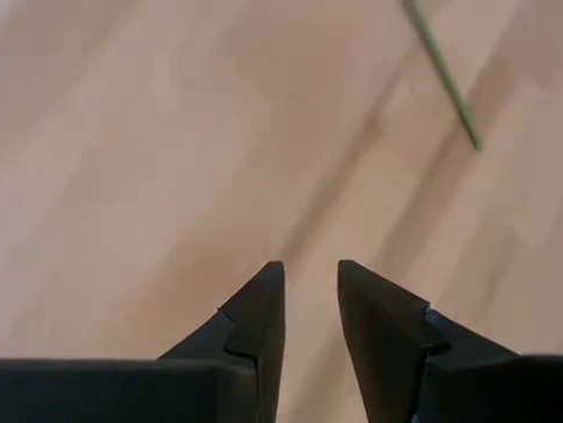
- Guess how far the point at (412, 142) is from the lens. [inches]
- 9.2 inches.
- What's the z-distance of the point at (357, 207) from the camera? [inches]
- 8.7 inches.
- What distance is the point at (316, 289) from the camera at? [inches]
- 8.2 inches.
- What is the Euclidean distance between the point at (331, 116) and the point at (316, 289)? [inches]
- 3.9 inches.
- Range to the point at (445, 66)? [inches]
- 9.7 inches.
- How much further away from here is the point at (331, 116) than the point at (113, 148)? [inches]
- 1.2 inches.
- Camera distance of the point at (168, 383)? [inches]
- 1.3 inches.
